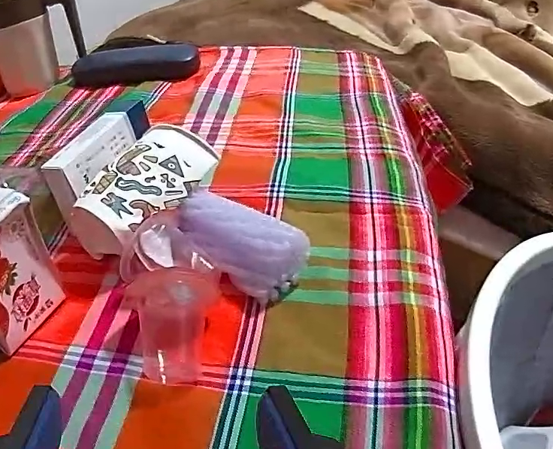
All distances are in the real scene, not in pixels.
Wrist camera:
Measured point to point, the spot at [199, 356] and the spot at [487, 1] are 100.6 centimetres apart.
Looking at the spot at [199, 356] and the spot at [542, 197], the one further back is the spot at [542, 197].
Of the pair the spot at [309, 266] and the spot at [487, 1], the one farther out is the spot at [487, 1].
As for the spot at [545, 277] and the spot at [485, 339], the farther away is the spot at [545, 277].
The estimated depth of the spot at [170, 254] from the camera is 22.8 centimetres.
A string stretched from the spot at [170, 254] to the spot at [545, 277] would measure 23.6 centimetres.
The straight-line distance between the spot at [309, 266] and the spot at [485, 339] is 10.3 centimetres.
